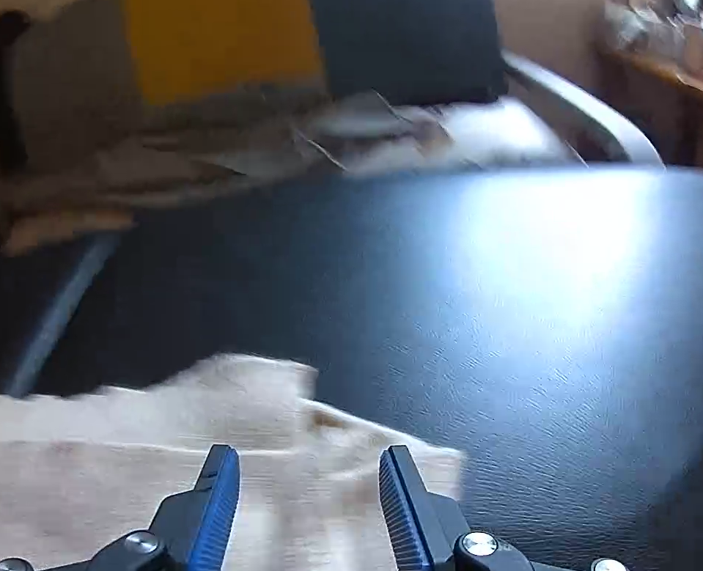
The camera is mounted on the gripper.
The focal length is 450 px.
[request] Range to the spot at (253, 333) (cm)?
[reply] I'd say 29.1 centimetres.
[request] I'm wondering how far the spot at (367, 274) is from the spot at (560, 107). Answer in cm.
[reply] Estimated: 59.6 centimetres.
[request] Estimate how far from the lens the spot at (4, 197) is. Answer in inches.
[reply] Roughly 32.8 inches from the viewpoint.
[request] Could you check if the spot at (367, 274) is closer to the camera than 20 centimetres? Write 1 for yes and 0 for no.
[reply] 0
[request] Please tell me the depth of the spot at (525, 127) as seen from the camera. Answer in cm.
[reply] About 70.5 centimetres from the camera.
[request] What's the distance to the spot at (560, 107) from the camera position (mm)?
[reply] It's about 689 millimetres away.
